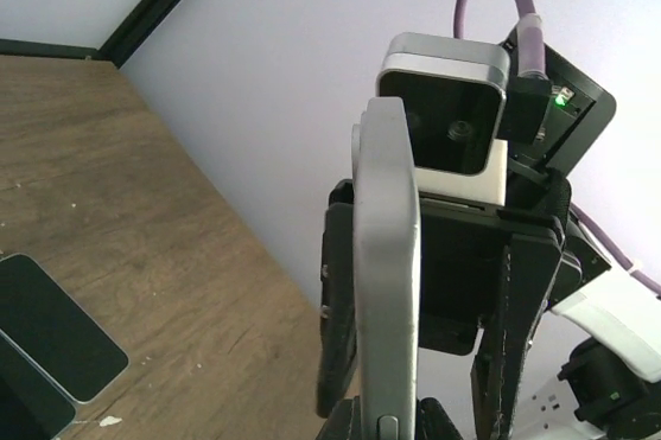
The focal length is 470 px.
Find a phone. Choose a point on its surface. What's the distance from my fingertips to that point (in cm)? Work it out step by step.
Where the fingertips would meet: pixel (387, 427), depth ≈ 9.5 cm
Phone: pixel (51, 330), depth ≈ 41.9 cm
Ahead = object depth − fingertip depth = 41.9 − 9.5 = 32.4 cm
Right of the fingertips ≈ -30.4 cm
Down from the fingertips ≈ 3.1 cm
Distance = √(ahead² + right² + down²) = √(32.4² + (-30.4)² + 3.1²) = 44.5 cm
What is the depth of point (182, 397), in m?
0.502
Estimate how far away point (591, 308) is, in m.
0.347
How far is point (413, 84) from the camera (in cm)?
15.7
